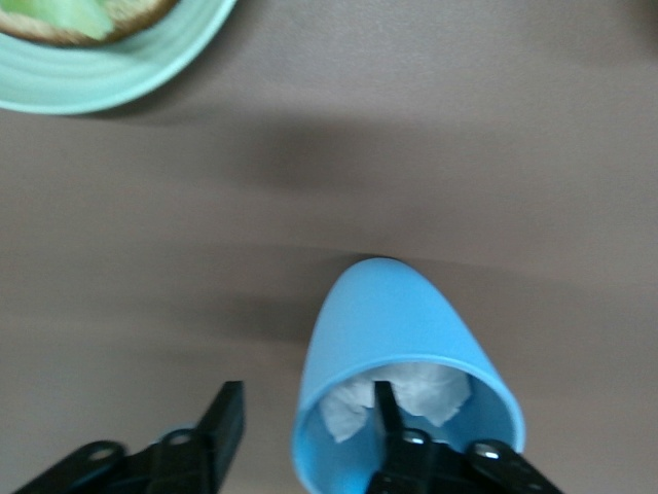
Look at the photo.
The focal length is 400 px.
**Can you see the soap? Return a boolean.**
False

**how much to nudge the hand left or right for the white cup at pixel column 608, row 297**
I can't answer that: there isn't a white cup in the photo.

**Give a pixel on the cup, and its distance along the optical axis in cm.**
column 396, row 340, 12.9 cm

